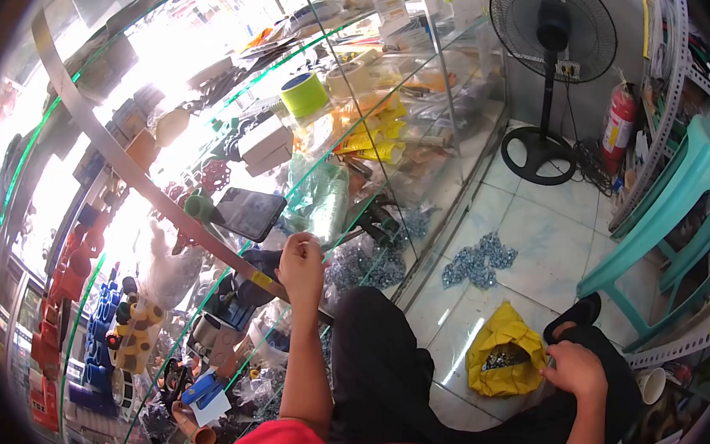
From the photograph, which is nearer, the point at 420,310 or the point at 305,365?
the point at 305,365

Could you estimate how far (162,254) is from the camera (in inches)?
13.48

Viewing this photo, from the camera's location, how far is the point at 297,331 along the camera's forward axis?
36.8 centimetres

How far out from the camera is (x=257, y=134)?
431 millimetres

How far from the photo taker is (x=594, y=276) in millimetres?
558

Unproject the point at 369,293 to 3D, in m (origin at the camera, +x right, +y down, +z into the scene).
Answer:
(0.030, 0.152, 0.531)

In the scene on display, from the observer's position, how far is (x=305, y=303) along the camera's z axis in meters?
0.366

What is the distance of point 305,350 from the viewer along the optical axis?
0.369m

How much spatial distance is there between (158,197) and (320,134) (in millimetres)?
475

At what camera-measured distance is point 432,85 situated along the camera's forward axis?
0.738 metres

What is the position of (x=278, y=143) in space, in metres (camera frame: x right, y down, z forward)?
(-0.135, -0.136, 0.423)

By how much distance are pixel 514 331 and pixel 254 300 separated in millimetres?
621

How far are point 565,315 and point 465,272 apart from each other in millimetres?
397

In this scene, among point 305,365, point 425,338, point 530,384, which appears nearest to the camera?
point 305,365

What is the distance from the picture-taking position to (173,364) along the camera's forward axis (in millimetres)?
452

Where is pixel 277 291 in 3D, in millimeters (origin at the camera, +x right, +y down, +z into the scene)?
(-134, 119, 416)

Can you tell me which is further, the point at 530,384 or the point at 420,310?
the point at 420,310

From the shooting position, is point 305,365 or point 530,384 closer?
point 305,365

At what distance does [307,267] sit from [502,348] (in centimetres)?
69.2

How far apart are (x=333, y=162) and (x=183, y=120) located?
0.389m

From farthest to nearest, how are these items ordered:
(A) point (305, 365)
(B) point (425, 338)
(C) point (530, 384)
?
(B) point (425, 338) → (C) point (530, 384) → (A) point (305, 365)

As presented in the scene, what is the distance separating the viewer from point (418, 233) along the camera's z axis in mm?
826

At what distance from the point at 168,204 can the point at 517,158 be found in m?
1.299
